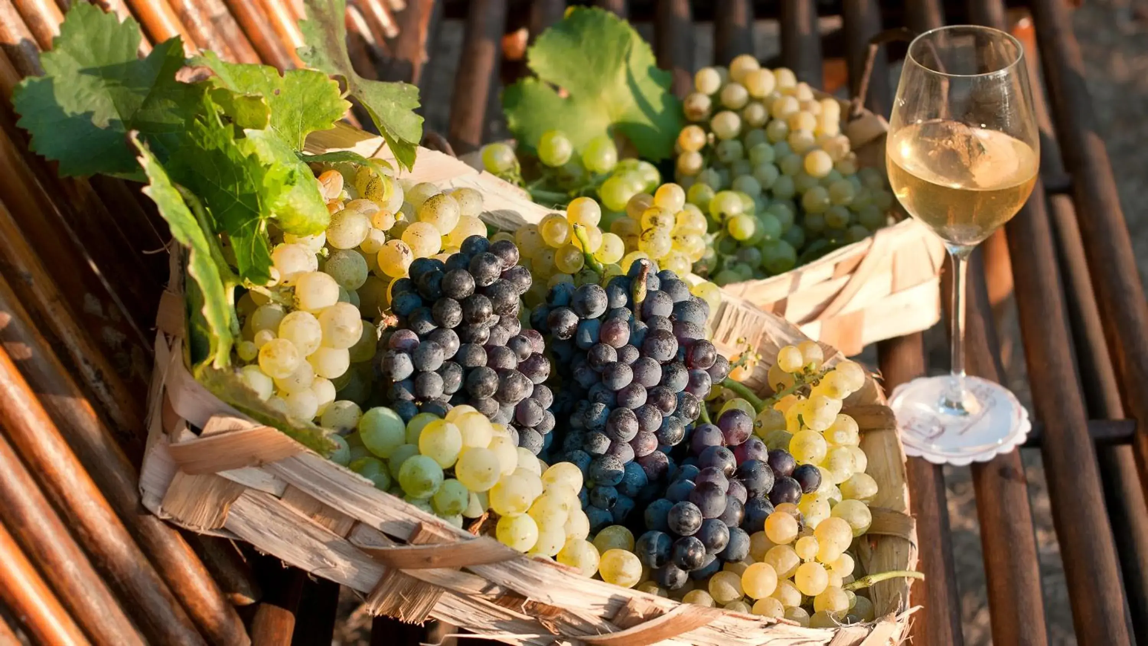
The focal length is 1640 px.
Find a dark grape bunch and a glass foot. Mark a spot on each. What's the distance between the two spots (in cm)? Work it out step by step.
Dark grape bunch: pixel (627, 380), depth ≈ 66.0 cm
Glass foot: pixel (958, 420), depth ≈ 81.3 cm
Difference in the image plane ≈ 17.0 cm
Depth difference = 81.3 − 66.0 = 15.3 cm
Distance = √(difference in the image plane² + depth difference²) = √(17.0² + 15.3²) = 22.9 cm
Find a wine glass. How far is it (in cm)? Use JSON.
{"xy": [961, 204], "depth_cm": 75.3}
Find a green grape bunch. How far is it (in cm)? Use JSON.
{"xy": [773, 172], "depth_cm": 90.2}
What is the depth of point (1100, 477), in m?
0.807
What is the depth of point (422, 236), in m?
0.673
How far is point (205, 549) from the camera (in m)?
0.676
